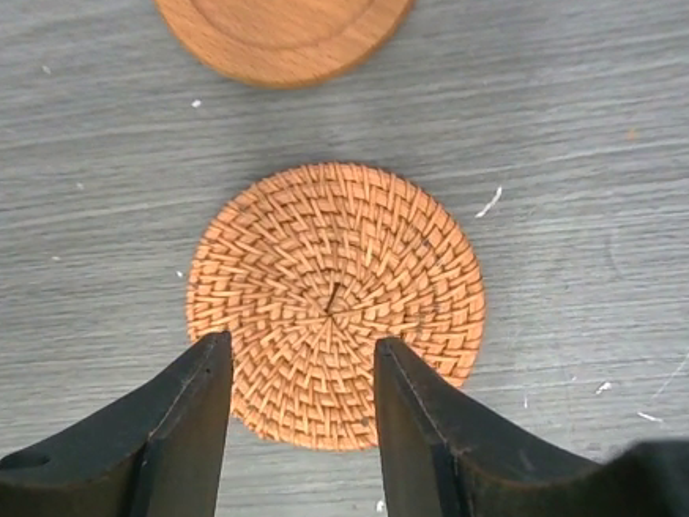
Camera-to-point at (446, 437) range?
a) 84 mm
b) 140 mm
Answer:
a)
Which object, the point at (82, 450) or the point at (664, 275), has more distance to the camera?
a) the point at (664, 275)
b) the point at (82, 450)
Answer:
a)
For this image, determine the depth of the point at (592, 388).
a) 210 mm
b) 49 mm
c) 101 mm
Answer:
a)
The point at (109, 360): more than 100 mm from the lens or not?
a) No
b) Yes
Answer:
b)
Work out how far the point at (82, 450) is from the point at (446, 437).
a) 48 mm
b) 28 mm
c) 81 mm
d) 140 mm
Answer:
a)
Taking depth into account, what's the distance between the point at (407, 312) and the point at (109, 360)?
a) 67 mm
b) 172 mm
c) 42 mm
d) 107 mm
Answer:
d)
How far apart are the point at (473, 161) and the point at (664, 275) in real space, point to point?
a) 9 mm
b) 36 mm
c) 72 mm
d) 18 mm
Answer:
c)
